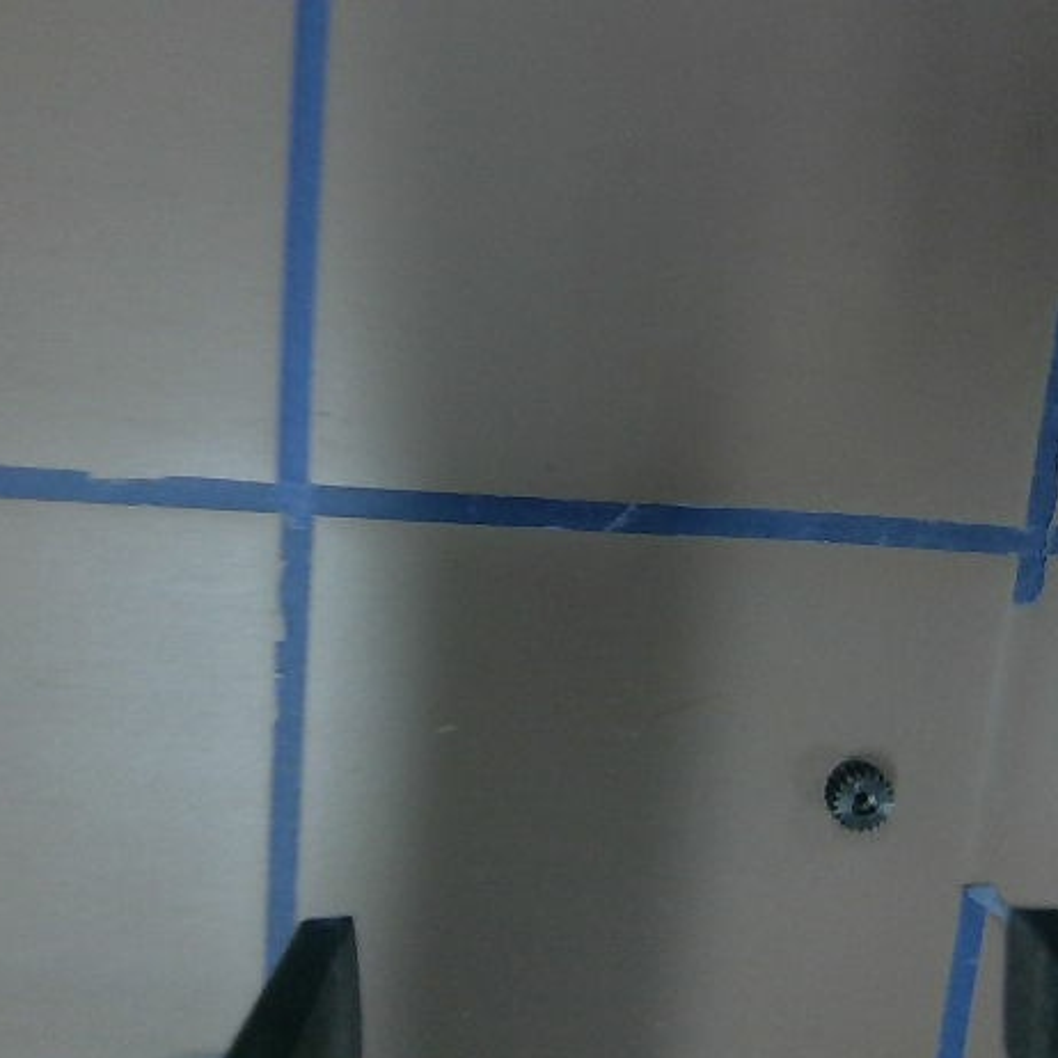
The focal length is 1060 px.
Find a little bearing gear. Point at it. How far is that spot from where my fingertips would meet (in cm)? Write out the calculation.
Where the fingertips would meet: at (674, 934), depth ≈ 16.0 cm
Little bearing gear: at (857, 788), depth ≈ 36.2 cm
Ahead = object depth - fingertip depth = 36.2 - 16.0 = 20.2 cm
Right of the fingertips ≈ 7.8 cm
Down from the fingertips ≈ 2.3 cm
Total distance = sqrt(ahead^2 + right^2 + down^2) = sqrt(20.2^2 + 7.8^2 + 2.3^2) = 21.8 cm
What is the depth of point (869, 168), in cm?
33.0
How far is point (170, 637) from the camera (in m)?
0.344
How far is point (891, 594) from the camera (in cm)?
35.6
